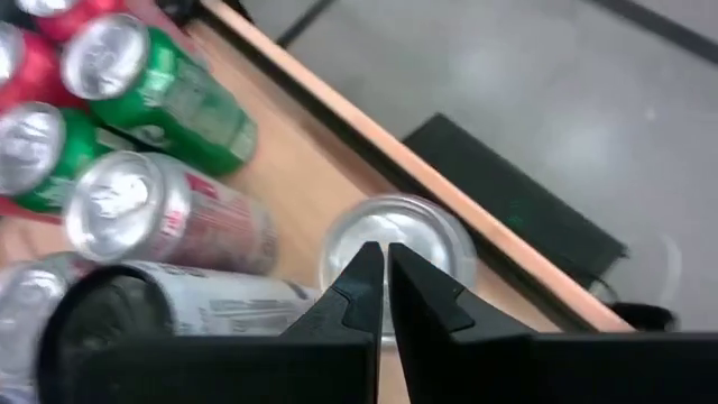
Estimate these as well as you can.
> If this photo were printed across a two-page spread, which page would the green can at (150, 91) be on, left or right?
left
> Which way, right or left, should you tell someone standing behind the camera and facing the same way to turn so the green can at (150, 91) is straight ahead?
left
